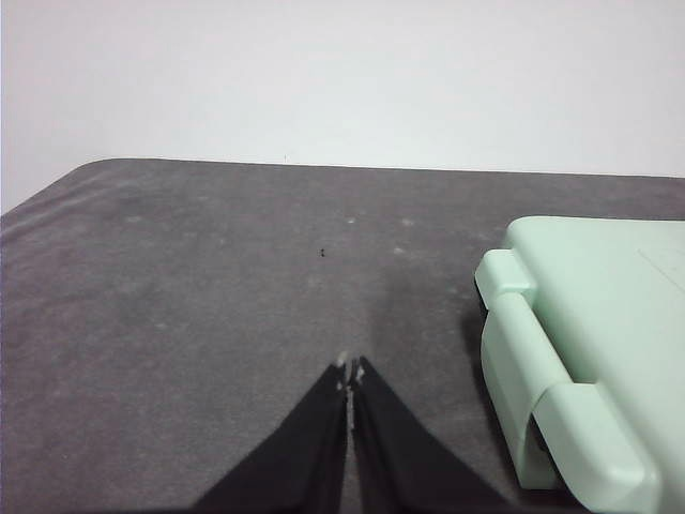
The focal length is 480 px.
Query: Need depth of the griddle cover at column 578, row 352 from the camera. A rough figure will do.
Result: About 9in.
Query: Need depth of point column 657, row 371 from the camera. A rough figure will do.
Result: About 8in.
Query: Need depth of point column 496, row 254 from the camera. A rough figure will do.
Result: About 12in.
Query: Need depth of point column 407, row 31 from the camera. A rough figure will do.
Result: About 25in.
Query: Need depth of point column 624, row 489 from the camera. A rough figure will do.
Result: About 7in.
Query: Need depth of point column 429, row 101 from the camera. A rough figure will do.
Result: About 26in.
